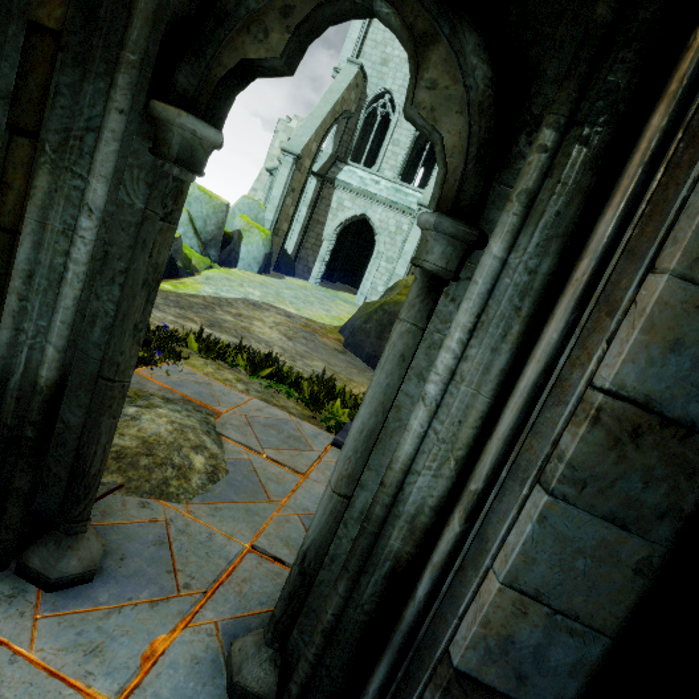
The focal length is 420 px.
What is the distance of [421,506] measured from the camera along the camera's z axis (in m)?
1.52

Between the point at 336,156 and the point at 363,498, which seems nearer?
the point at 363,498

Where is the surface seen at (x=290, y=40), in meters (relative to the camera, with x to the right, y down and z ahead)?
(-0.21, -1.14, 1.59)

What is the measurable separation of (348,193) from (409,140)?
4.42m

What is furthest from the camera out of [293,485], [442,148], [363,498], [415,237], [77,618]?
[415,237]

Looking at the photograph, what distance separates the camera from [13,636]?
1.85 metres

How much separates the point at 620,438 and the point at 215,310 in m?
9.97

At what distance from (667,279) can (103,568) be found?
2776 mm

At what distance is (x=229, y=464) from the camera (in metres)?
3.62

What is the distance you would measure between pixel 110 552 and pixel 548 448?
94.2 inches

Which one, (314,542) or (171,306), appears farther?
(171,306)

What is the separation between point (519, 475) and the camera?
1.26 metres

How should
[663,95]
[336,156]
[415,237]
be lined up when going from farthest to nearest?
[336,156] > [415,237] > [663,95]

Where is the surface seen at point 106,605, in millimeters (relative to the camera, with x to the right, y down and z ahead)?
(-1168, 1240, 2110)

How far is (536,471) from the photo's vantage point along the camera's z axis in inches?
46.7

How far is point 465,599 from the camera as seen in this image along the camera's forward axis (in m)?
1.31

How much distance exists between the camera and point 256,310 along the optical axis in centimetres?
1195

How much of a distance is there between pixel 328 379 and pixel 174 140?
544 cm

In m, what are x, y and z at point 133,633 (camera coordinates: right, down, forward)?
(-1.00, 1.33, 2.02)

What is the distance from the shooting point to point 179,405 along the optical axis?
4160 mm

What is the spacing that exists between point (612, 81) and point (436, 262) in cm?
73

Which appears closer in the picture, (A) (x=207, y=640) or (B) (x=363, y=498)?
(B) (x=363, y=498)

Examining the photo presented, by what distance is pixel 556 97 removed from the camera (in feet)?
4.24
